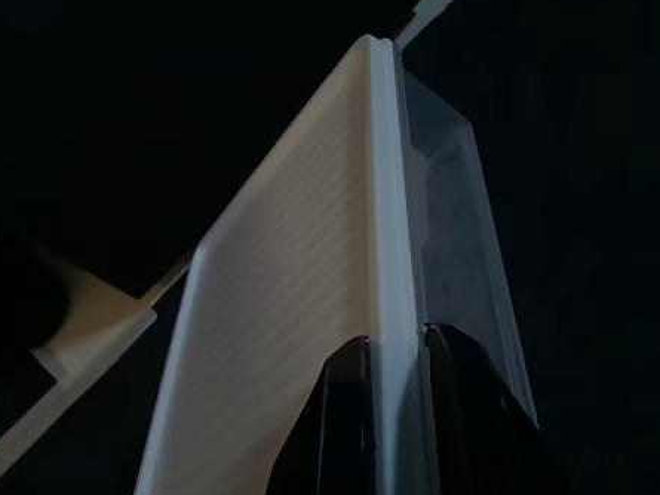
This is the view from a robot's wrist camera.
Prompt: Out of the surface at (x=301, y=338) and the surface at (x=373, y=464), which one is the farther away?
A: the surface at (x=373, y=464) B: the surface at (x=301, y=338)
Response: B

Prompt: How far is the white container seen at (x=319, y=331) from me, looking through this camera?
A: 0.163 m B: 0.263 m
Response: A

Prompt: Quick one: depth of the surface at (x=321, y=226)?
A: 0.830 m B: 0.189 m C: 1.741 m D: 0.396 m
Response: B

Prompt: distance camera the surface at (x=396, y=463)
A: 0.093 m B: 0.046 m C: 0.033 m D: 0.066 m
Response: A

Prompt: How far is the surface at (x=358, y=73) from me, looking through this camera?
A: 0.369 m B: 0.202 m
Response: B

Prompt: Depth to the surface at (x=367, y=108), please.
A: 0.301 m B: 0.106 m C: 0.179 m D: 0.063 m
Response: C

